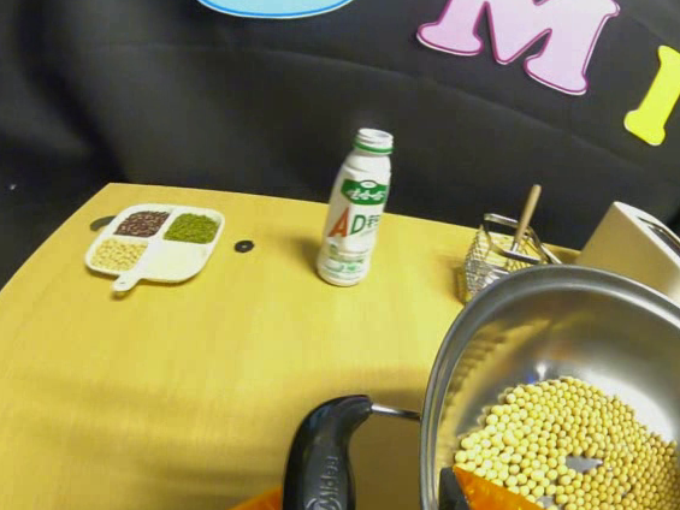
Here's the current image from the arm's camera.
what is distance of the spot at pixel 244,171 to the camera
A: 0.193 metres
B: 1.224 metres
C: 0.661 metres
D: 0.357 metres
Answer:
C
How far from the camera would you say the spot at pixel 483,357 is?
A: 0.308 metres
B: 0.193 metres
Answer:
B
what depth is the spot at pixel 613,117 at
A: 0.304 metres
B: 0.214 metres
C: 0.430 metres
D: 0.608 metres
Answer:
D
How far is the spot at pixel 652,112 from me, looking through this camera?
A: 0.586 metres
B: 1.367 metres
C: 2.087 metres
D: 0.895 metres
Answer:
A
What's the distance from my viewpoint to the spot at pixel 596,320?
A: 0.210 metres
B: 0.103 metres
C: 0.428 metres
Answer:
A
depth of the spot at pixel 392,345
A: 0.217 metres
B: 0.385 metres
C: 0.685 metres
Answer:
B
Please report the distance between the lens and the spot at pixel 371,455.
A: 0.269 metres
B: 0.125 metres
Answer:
A
